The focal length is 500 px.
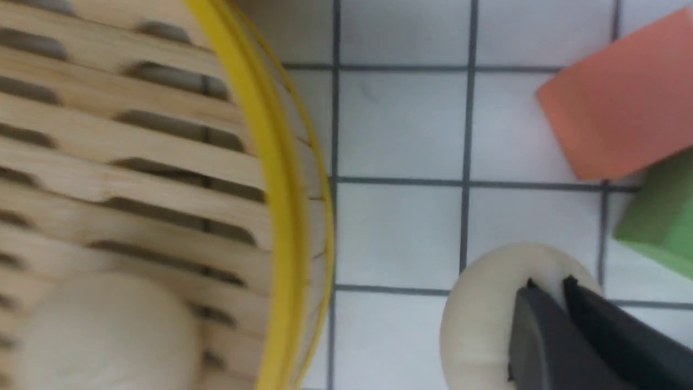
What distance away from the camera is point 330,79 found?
196 millimetres

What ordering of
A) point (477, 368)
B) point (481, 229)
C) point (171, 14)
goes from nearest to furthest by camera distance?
point (477, 368) < point (171, 14) < point (481, 229)

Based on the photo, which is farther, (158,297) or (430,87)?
(430,87)

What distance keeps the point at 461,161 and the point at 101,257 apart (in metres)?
0.133

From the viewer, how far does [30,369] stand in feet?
0.486

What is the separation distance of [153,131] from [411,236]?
0.100 m

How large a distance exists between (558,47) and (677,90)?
0.048 meters

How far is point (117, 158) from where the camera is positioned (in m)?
0.173

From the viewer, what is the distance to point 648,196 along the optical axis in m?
0.169

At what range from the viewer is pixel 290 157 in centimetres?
13.4

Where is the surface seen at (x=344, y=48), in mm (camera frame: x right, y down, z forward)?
(-1, -57, 195)

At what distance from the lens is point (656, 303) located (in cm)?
18.1

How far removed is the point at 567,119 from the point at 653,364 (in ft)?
0.344

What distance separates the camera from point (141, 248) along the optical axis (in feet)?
0.570

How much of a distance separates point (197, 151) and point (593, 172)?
131mm

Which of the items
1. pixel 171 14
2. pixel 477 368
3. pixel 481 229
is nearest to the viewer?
pixel 477 368

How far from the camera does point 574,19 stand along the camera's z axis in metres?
0.181

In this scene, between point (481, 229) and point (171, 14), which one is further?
point (481, 229)

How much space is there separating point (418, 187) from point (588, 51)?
78mm

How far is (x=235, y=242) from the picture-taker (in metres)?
0.167

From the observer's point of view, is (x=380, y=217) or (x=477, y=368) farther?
(x=380, y=217)

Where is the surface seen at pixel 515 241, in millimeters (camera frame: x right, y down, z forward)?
(64, 18, 188)

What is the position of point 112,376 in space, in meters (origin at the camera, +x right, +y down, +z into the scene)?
(-0.067, 0.052, 0.143)
